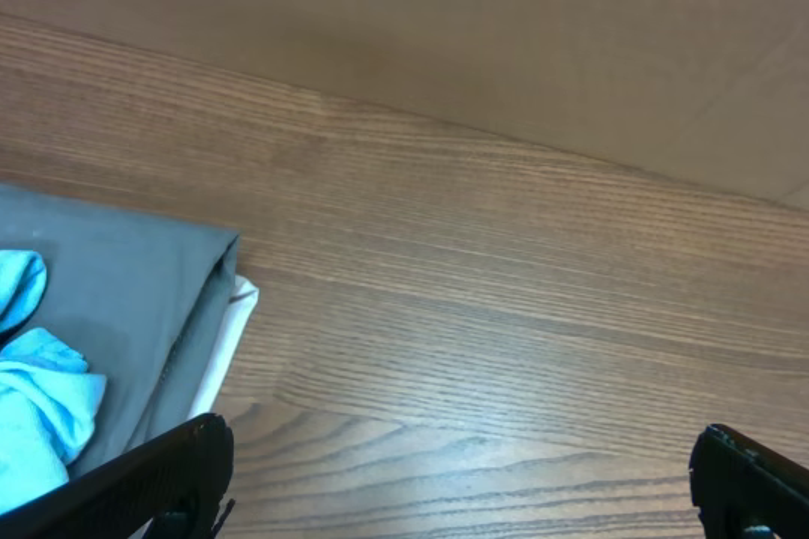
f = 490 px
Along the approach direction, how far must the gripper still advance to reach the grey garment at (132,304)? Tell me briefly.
About 13.6 centimetres.

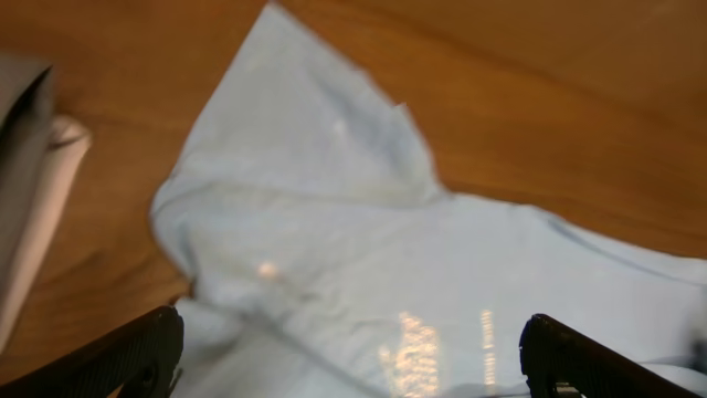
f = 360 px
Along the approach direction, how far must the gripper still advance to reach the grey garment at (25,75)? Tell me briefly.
About 10.7 centimetres.

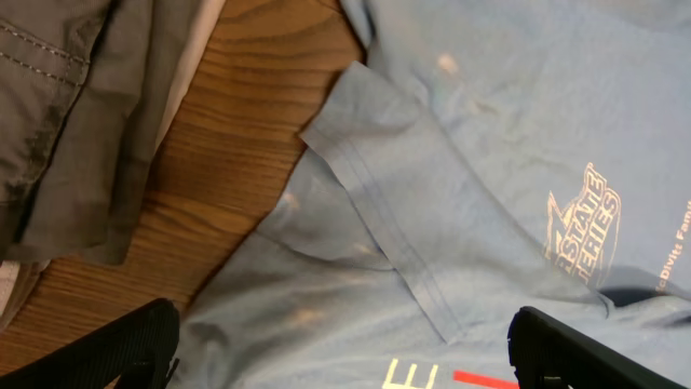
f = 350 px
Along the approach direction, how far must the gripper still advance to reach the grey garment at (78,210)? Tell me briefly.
About 4.3 centimetres.

